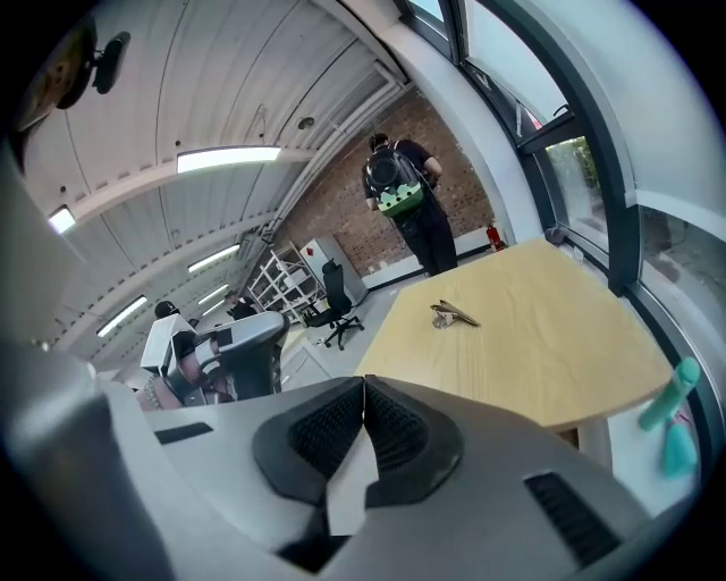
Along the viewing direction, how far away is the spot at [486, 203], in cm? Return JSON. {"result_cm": 260.1}
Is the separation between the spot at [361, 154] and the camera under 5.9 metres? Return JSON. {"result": true}
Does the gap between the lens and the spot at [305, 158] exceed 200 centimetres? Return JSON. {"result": true}
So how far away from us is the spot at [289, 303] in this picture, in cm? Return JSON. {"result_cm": 613.1}
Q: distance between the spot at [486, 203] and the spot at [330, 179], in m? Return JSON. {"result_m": 3.590}
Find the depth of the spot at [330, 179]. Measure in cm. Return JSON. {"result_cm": 388.0}
